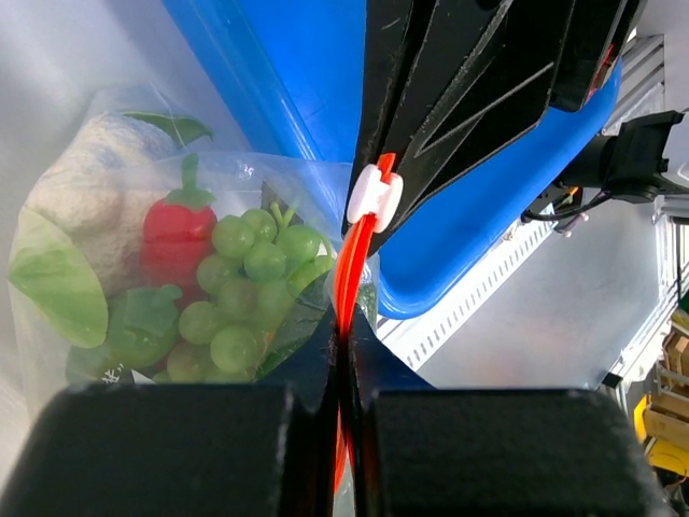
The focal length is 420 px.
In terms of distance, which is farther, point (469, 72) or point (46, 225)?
point (46, 225)

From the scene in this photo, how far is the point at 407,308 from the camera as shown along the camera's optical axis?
0.269m

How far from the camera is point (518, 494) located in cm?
2.9

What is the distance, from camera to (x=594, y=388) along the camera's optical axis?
0.770 metres

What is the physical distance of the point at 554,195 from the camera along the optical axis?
1.784 ft

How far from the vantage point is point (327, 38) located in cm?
33.3

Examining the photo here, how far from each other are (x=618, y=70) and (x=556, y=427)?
414 mm

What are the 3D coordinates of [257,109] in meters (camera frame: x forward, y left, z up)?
(0.197, 0.043, 0.072)

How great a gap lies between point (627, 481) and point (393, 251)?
0.933ft

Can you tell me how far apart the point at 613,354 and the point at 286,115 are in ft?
2.721

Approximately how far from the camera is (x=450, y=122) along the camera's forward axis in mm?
120

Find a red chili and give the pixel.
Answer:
(178,231)

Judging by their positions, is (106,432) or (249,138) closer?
(106,432)

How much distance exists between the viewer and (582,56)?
0.410 feet

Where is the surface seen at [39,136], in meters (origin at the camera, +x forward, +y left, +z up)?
(0.240, 0.178, 0.072)

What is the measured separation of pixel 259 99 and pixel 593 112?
300mm

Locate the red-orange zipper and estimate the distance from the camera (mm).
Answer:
[350,264], 121 mm

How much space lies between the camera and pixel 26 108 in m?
0.234

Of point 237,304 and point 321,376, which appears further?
point 237,304
